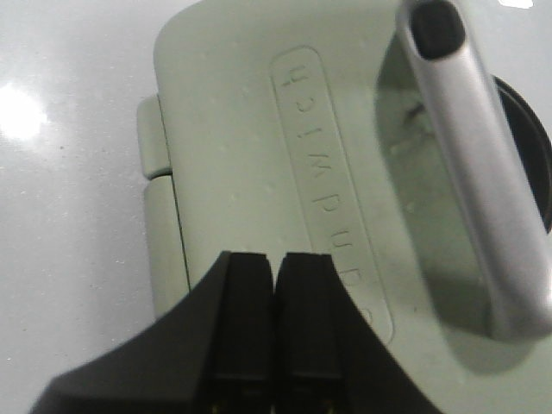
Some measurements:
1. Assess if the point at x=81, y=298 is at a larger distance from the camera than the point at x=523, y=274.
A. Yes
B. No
A
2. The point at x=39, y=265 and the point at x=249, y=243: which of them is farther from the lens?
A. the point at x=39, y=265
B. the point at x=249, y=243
A
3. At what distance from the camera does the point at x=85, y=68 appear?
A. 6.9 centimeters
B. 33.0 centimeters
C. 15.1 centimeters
B
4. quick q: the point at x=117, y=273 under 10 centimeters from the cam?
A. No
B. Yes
A
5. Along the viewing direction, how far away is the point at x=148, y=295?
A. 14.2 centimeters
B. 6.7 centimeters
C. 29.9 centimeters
C
